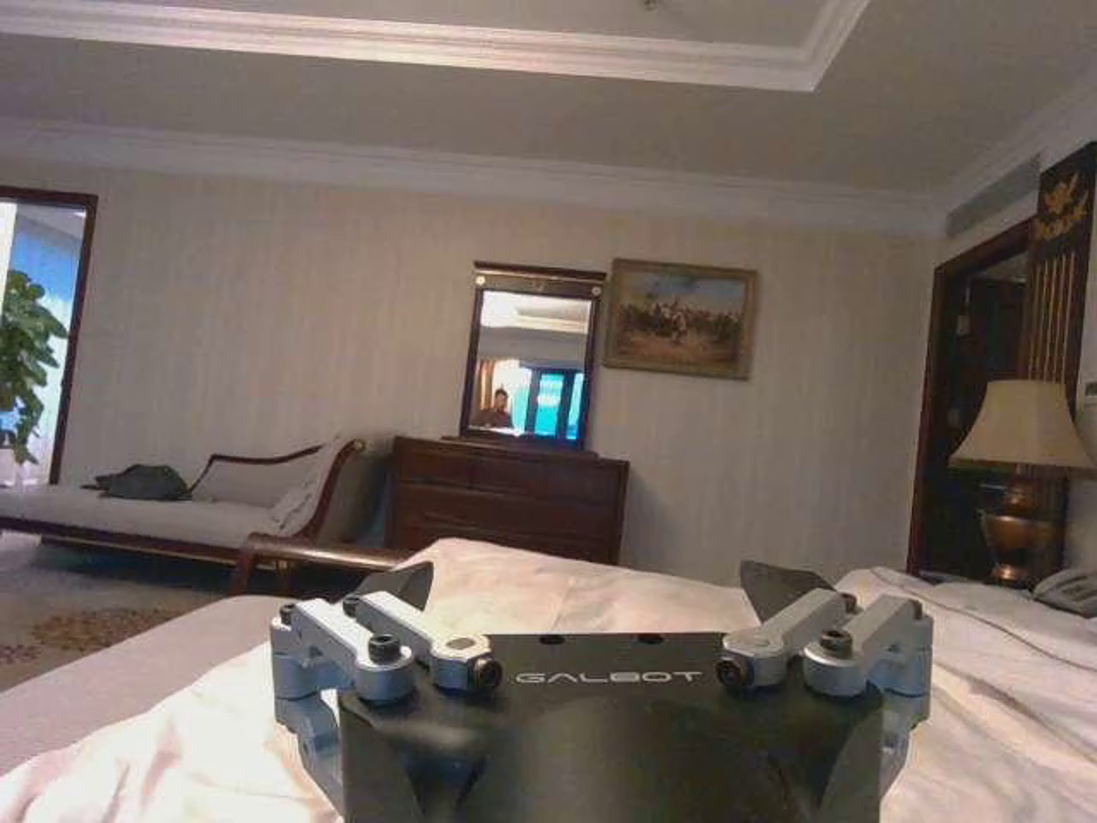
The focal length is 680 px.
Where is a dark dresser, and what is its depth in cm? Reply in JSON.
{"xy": [545, 501], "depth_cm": 321.6}
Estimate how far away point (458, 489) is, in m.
3.251
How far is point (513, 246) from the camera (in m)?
3.791
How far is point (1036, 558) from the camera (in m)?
2.279
